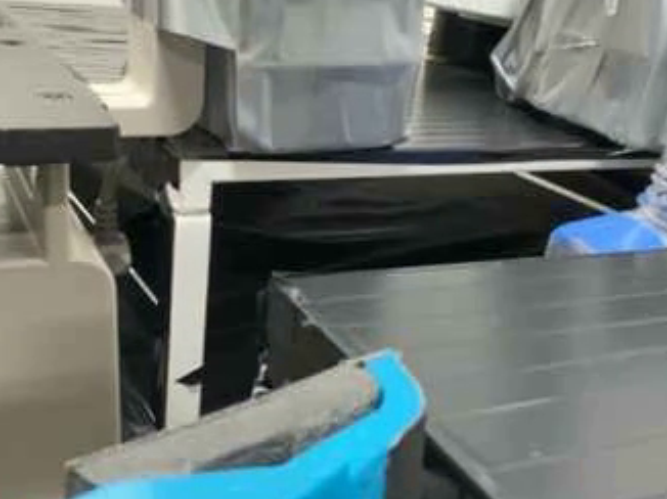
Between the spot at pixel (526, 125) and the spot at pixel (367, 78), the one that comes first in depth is the spot at pixel (367, 78).
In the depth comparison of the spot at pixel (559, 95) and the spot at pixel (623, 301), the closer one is the spot at pixel (623, 301).
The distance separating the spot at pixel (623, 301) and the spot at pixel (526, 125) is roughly 9.6 inches.
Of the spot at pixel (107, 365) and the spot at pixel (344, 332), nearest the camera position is the spot at pixel (344, 332).
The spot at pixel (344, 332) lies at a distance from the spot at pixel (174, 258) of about 6.6 inches.
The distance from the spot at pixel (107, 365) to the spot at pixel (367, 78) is 6.2 inches.
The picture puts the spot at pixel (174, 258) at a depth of 14.4 inches.
